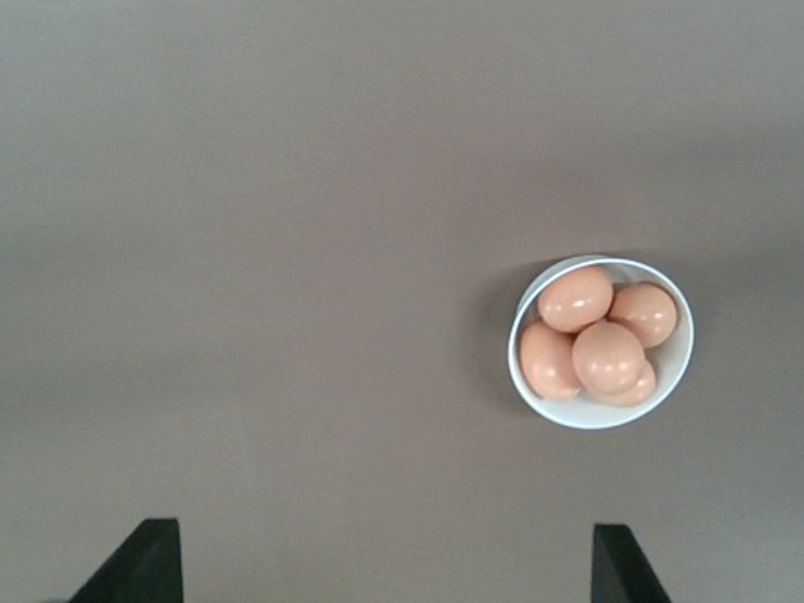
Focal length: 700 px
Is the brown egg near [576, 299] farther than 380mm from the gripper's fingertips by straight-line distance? No.
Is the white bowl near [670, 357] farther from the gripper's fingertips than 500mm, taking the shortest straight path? No.
